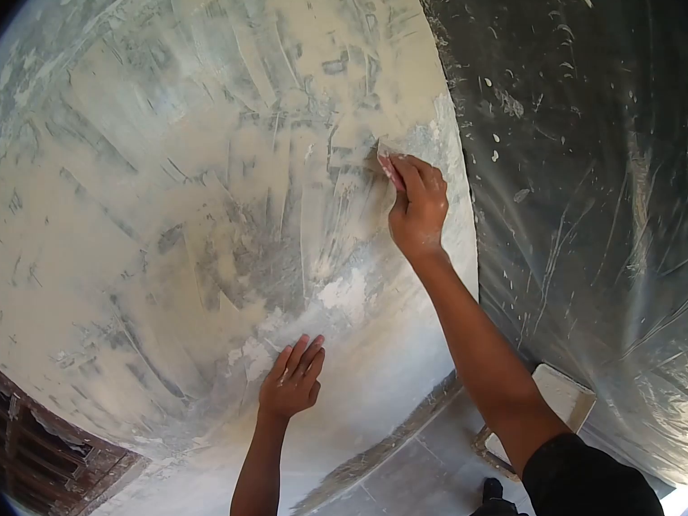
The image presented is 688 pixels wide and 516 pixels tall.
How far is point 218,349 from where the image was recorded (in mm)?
364

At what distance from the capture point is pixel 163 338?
0.30m

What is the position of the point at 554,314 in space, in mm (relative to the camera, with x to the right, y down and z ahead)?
(522, 137, 530)

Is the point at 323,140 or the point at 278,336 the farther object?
the point at 278,336

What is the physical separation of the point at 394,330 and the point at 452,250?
0.22m

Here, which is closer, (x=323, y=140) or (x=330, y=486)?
(x=323, y=140)

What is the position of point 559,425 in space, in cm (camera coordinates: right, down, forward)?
(23.2, 18.2, 19.0)

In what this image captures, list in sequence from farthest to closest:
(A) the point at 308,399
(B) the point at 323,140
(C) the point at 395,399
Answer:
(C) the point at 395,399 > (A) the point at 308,399 > (B) the point at 323,140

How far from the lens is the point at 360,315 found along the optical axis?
504 millimetres

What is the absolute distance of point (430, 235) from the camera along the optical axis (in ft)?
1.11

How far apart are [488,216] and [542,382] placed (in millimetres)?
668

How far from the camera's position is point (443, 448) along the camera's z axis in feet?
3.52

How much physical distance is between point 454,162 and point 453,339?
0.33 m

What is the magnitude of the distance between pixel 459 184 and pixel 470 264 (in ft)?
0.85

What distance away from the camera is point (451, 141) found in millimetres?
448

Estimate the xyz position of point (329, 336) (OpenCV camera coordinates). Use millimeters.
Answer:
(-26, 141, 482)

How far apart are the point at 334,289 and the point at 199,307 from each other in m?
0.21

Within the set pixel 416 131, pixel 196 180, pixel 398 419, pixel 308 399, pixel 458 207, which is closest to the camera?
pixel 196 180

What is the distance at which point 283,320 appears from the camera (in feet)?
1.35

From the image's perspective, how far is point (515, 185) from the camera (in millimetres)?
424

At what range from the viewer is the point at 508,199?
1.512 ft

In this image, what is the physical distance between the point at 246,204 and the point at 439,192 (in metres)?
0.24

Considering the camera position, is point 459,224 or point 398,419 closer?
point 459,224
